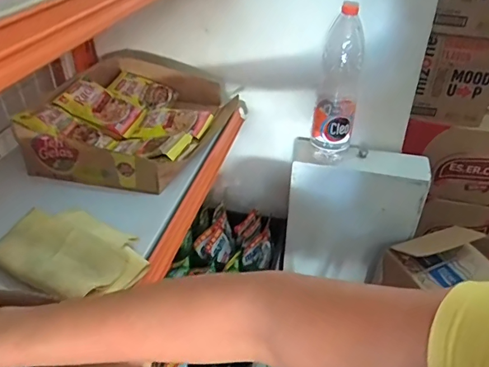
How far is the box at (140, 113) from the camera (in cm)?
83.8
